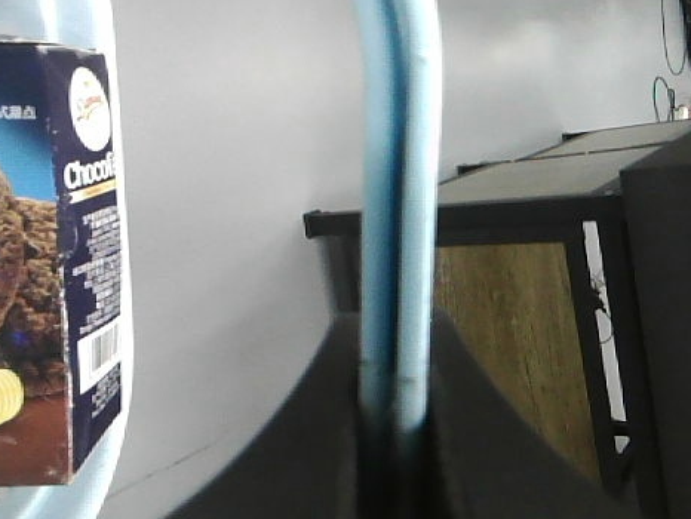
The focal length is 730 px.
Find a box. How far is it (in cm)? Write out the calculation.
Location: (25, 214)
Endpoints: (26, 42), (26, 484)
Apparent span = 484 − 42 = 442 px
Physical span ≈ 12.3 cm
Distance from the camera = focal length × physical span / apparent span = 730 × 12.3 / 442 = 20.3 cm
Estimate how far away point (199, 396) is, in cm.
122.0
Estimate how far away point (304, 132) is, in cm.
148.6
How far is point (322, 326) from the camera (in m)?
1.48
